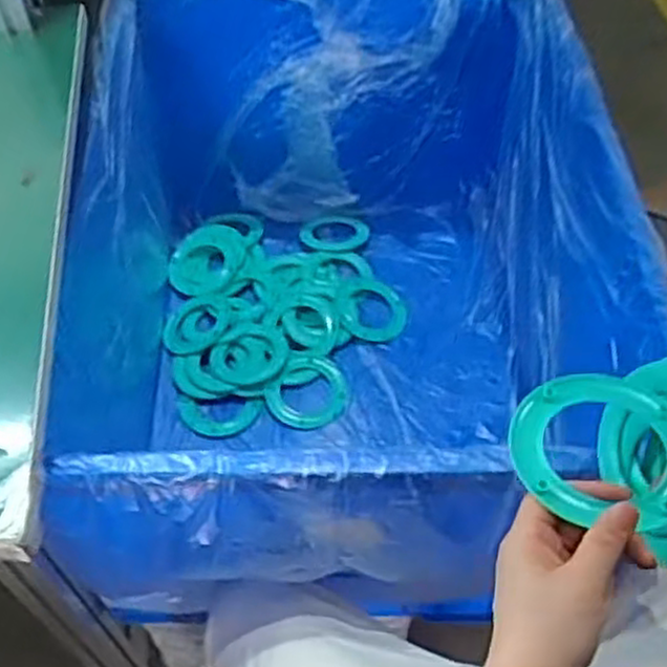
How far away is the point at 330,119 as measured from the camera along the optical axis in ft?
3.842

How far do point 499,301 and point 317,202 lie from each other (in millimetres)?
331

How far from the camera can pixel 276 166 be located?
122.9 cm

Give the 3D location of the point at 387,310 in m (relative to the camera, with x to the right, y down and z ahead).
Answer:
(0.079, -0.033, 1.179)

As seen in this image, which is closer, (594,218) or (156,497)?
(156,497)

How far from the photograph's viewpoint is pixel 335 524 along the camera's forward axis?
0.600 m

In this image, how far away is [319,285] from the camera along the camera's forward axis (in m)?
1.174

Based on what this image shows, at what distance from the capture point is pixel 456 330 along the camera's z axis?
1.155m

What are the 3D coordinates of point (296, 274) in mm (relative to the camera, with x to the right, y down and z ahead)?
(-56, -88, 1187)

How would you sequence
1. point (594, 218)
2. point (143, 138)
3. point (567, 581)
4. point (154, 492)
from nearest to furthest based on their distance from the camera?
point (567, 581) < point (154, 492) < point (594, 218) < point (143, 138)

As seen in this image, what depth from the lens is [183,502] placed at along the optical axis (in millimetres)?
575

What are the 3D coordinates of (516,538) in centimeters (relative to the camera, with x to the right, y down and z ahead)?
(10.1, 11.4, 44.1)

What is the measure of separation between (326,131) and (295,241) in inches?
6.76

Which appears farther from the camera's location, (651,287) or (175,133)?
(175,133)

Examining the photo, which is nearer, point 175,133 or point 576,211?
point 576,211

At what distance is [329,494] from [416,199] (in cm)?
79.1

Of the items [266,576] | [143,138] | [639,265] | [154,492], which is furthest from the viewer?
[143,138]

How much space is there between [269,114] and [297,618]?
2.447ft

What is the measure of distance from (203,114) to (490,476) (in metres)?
0.732

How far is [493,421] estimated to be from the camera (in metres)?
1.056

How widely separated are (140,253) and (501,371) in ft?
1.763

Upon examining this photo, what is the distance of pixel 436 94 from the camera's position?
117.9 centimetres

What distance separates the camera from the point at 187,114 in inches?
43.42
